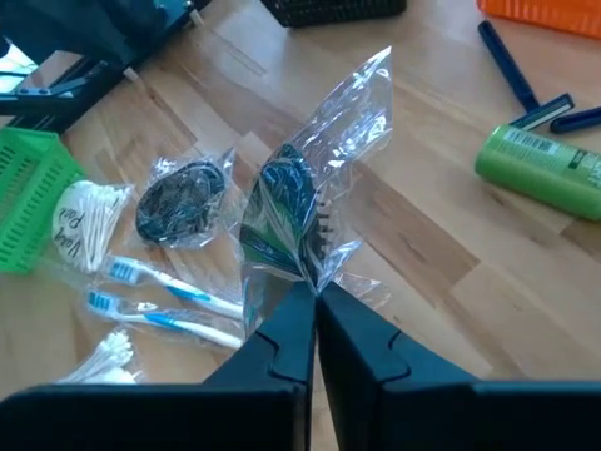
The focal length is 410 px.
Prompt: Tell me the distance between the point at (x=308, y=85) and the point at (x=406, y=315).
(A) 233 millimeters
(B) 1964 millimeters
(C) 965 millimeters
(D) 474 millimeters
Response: A

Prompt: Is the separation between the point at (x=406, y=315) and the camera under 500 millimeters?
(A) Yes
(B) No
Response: A

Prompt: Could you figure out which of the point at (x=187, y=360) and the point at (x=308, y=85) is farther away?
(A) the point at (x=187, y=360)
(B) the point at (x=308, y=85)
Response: B

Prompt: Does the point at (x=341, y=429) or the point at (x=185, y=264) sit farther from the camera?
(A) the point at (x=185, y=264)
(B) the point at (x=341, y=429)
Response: A

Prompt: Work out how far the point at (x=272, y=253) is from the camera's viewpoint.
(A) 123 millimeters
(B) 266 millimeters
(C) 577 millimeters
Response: A

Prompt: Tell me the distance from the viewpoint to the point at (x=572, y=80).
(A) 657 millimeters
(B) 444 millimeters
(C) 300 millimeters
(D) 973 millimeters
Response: C

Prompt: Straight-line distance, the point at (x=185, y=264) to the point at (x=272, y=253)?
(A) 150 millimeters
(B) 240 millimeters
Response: B

